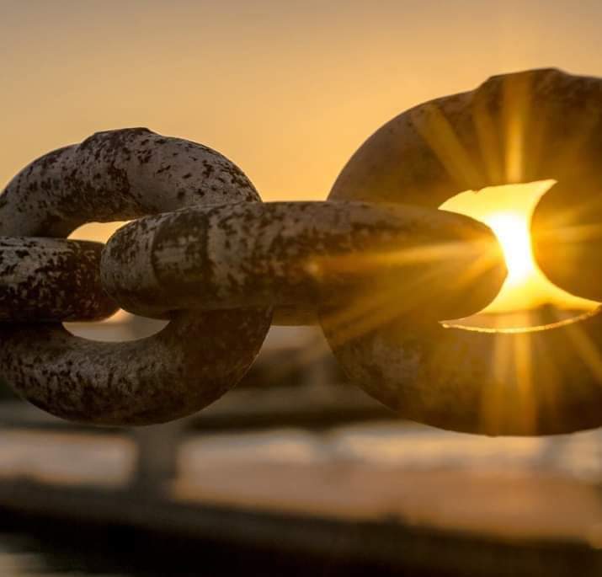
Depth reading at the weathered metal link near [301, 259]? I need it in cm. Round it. 58 centimeters from the camera.
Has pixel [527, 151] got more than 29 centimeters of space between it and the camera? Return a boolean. true
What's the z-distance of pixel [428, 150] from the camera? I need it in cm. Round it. It's about 62 centimeters away.
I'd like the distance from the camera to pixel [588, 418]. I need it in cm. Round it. Pixel [588, 418] sits about 60 centimeters away.
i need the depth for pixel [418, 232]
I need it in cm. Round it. About 59 centimeters.
